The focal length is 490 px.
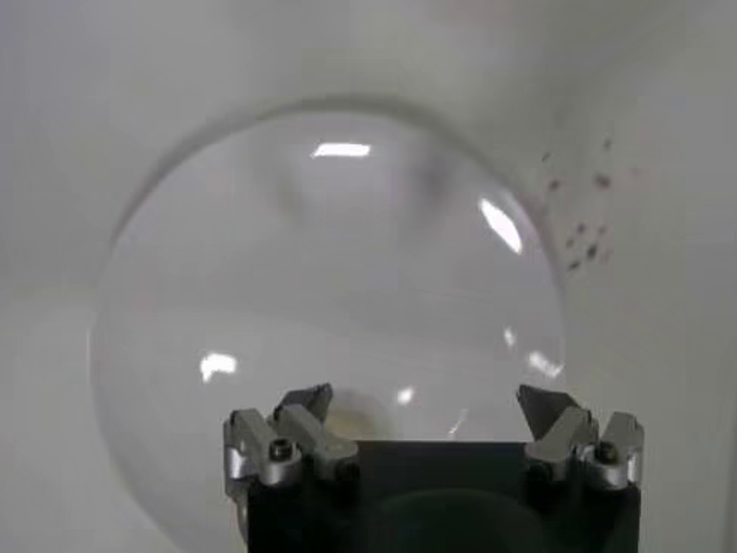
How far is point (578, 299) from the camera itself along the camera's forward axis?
375mm

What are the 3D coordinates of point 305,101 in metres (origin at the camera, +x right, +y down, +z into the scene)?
(-0.044, -0.124, 0.352)

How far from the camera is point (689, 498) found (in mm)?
388

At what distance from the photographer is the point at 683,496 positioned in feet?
1.271

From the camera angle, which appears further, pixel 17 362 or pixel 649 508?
pixel 649 508

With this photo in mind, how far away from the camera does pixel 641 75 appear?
0.376 meters

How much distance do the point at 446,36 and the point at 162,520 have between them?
393 mm

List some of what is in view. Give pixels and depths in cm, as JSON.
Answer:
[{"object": "baozi", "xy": [354, 421], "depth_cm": 35.5}, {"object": "plate", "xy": [321, 269], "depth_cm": 35.0}]

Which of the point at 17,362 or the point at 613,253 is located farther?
the point at 613,253

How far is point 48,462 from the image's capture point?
33.9 cm

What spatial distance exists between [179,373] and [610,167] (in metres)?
0.354

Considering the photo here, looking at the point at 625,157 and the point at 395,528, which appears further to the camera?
the point at 625,157

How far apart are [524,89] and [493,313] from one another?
17.2 cm

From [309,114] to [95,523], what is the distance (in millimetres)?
310

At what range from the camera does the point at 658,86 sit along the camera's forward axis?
14.84 inches

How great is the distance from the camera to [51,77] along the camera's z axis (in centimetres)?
33.7

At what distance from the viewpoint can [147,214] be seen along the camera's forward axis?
320mm

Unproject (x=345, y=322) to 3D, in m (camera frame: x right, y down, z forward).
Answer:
(-0.015, 0.033, 0.353)
